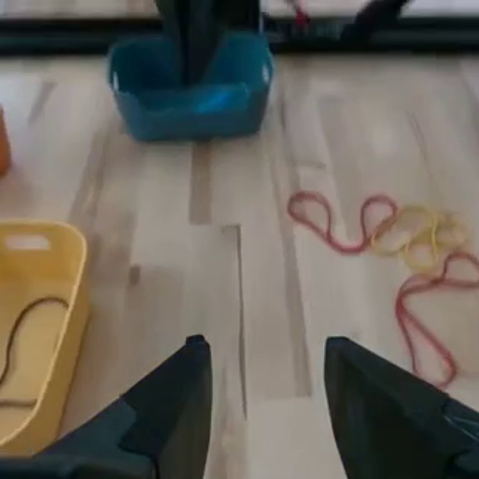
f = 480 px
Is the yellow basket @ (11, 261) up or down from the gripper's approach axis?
Down.
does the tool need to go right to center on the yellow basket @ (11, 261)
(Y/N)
N.
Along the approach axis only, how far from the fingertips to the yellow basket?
231 mm.
